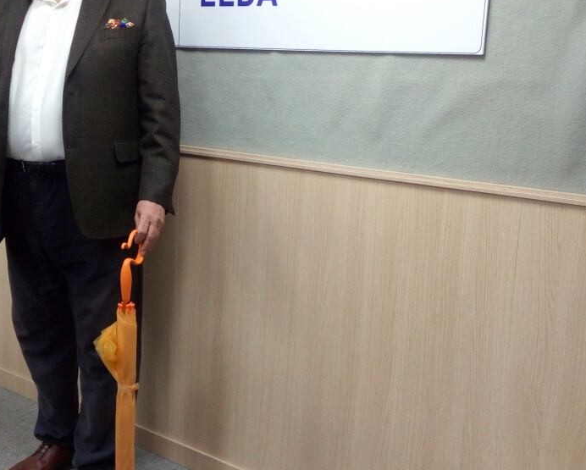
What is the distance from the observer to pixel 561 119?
1688 millimetres

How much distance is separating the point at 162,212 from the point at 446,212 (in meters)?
0.72

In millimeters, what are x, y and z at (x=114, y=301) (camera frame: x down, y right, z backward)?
(183, -490, -2119)

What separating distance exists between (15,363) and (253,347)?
3.76 feet

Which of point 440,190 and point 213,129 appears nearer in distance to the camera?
point 440,190

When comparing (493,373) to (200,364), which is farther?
(200,364)

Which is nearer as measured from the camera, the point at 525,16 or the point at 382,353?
the point at 525,16

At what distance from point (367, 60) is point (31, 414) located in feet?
5.69

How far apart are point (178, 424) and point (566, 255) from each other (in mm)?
1331

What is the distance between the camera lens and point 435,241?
189 centimetres

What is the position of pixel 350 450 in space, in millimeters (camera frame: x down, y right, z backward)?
(577, 153, -2112)

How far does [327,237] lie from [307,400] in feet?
1.53

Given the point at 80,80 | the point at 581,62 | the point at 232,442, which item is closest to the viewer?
the point at 581,62

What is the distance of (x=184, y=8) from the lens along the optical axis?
2.20 meters

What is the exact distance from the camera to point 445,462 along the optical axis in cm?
196

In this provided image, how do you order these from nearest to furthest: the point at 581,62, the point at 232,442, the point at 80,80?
the point at 581,62, the point at 80,80, the point at 232,442

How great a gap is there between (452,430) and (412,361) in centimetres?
19

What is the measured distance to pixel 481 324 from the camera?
6.10 ft

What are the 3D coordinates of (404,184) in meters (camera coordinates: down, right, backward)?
(-0.13, 0.27, -1.91)

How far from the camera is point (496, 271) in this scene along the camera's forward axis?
1821mm

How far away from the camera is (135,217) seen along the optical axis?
6.58 ft

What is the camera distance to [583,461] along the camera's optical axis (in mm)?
1775

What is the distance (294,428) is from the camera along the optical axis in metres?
2.21
